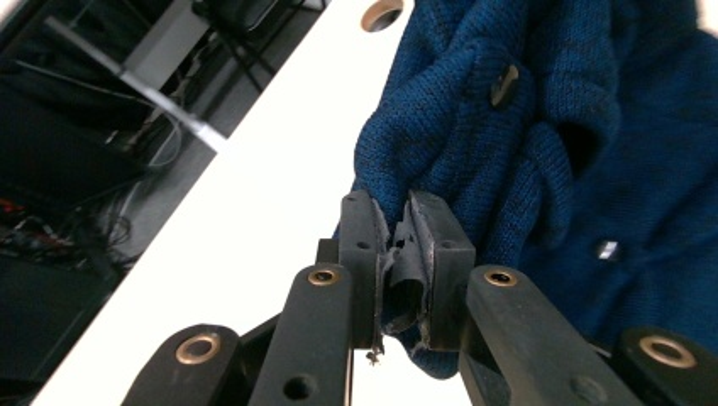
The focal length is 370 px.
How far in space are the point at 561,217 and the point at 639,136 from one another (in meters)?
0.136

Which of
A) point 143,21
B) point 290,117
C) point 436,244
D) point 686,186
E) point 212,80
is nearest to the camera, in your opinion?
point 436,244

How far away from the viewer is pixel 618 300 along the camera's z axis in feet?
0.569

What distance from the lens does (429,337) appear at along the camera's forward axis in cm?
7.8

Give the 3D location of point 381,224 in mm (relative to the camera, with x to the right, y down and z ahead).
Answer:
(6, 5, 96)

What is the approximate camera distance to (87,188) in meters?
1.536

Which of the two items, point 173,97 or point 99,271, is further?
point 173,97

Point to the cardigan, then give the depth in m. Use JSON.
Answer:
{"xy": [525, 144], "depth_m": 0.099}

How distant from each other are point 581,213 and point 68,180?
6.001ft

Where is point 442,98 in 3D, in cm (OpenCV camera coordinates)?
(2.2, -2.7, 9.5)

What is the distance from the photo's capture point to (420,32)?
12.3cm

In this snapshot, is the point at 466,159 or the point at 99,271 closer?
the point at 466,159

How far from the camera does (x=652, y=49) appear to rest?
0.201 meters

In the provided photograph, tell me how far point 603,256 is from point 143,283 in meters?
0.395

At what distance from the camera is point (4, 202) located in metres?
1.438

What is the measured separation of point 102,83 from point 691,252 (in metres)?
1.952

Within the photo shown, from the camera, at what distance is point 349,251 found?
0.079 metres

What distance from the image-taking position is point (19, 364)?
1.147 meters
